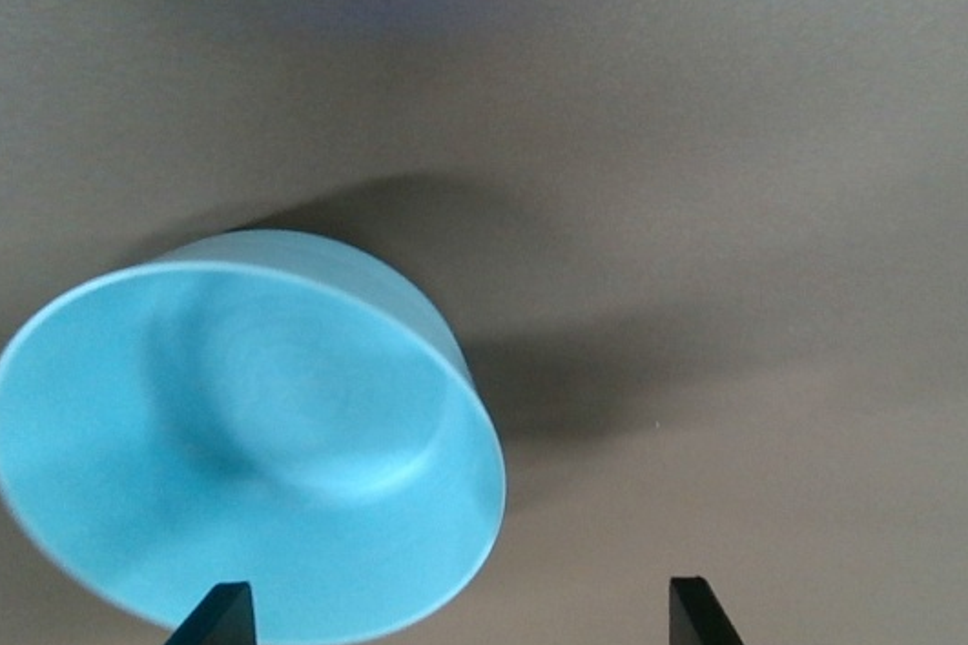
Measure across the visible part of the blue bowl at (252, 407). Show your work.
True size ≈ 12.1 cm
Edges: (28, 534), (467, 373)
Size in pixels = √((467 - 28)² + (534 - 373)²) = 468 px
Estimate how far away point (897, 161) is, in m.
0.18
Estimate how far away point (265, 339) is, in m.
0.20
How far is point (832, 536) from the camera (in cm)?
25.1
